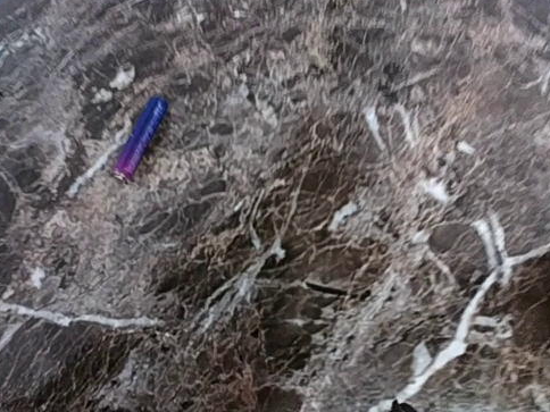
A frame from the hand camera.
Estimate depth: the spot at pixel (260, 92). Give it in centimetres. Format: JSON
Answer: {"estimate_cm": 18.4}
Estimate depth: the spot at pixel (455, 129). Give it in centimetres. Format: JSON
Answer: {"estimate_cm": 18.0}
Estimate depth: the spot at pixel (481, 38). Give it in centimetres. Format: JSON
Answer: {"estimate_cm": 20.6}
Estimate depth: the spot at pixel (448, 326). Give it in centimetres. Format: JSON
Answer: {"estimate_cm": 14.7}
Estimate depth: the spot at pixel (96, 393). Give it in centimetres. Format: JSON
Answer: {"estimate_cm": 13.4}
